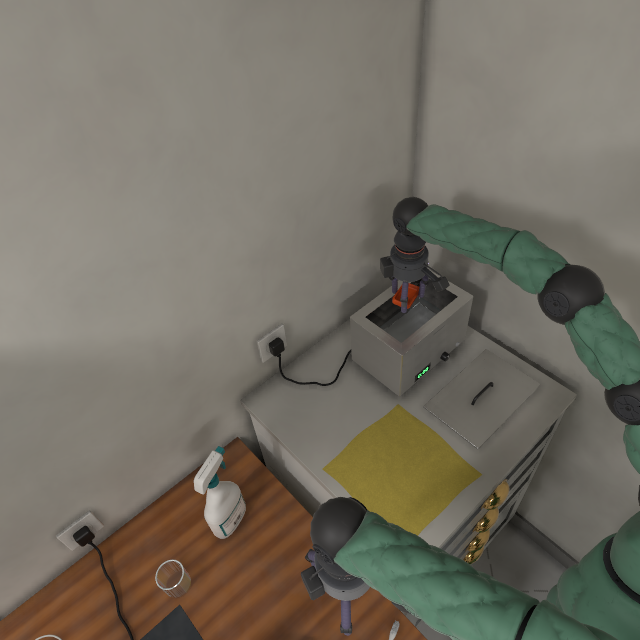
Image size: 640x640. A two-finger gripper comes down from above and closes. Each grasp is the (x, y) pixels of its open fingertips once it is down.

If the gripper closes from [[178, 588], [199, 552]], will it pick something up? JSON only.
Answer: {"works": false, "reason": "finger_hits_object"}

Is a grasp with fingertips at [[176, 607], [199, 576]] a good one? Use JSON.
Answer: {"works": false, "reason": "slips"}

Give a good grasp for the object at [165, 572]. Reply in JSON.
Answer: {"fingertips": [[158, 593], [188, 564]]}

